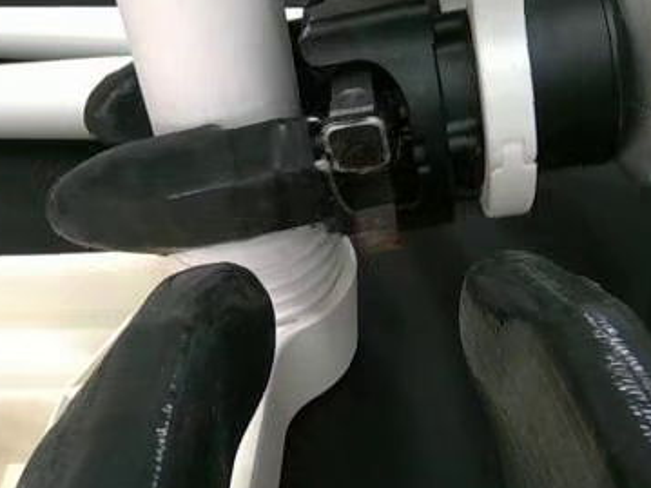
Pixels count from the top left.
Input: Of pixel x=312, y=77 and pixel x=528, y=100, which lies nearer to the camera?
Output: Pixel x=528, y=100.
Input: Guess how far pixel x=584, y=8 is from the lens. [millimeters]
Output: 153 mm.
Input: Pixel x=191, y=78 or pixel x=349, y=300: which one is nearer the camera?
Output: Pixel x=191, y=78.
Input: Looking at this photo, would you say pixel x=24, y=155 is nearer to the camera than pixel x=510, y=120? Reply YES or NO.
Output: NO.
